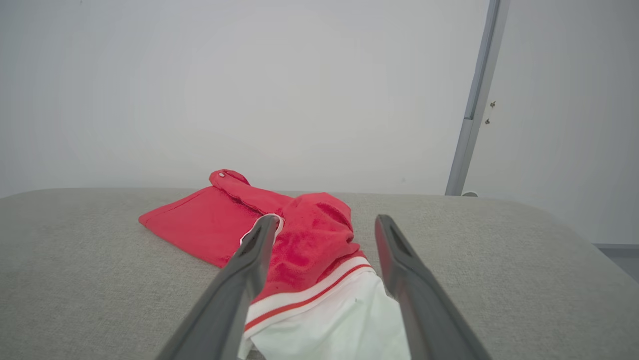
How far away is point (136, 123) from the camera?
572mm

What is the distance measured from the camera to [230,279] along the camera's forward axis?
0.07 m

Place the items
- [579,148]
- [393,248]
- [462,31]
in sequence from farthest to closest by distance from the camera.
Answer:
[579,148], [462,31], [393,248]

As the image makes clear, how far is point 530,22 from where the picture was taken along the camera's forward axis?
45.9cm

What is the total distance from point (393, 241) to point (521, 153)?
26.27 inches

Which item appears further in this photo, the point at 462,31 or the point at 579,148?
the point at 579,148

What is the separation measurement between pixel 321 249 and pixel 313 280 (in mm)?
25

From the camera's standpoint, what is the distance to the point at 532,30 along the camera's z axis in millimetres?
465

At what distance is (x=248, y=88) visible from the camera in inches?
20.30

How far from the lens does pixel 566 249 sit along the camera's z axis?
287 mm

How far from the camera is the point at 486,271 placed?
0.25 metres

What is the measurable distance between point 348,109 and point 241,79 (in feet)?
0.76

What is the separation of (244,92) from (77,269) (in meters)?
0.40

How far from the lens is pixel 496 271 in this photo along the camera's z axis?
0.25 m

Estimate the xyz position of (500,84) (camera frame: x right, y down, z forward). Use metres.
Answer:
(0.389, -0.204, 0.512)

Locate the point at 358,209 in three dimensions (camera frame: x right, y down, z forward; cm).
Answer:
(5.9, 4.4, 36.2)

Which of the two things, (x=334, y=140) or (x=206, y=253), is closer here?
(x=206, y=253)

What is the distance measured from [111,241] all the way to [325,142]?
0.41 metres

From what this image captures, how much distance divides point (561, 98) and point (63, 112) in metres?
1.16

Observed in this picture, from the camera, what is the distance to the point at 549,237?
0.31m

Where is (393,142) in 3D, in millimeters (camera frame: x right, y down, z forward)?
(164, -81, 537)

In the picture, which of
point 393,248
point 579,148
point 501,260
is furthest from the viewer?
point 579,148

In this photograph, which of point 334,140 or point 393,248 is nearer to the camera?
point 393,248
